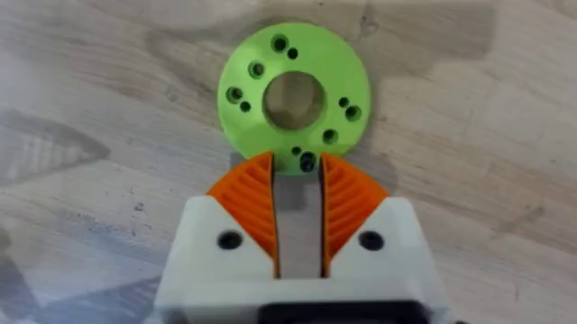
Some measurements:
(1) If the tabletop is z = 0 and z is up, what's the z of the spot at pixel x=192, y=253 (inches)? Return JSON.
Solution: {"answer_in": 4.6}
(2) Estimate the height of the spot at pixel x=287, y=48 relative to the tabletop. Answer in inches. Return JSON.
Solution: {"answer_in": 0.8}
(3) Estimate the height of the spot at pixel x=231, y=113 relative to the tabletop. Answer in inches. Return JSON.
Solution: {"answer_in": 1.7}
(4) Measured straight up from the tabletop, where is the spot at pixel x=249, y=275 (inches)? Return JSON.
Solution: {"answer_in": 5.0}
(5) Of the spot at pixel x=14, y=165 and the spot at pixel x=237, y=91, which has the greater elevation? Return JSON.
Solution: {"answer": "spot at pixel x=237, y=91"}
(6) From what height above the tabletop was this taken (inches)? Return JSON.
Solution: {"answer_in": 8.3}
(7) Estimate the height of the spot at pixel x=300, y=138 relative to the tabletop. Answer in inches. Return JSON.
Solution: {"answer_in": 1.7}
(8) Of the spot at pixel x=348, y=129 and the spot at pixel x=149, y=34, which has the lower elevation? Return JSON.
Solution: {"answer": "spot at pixel x=149, y=34"}
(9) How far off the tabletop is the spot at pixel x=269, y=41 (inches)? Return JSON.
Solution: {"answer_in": 1.0}
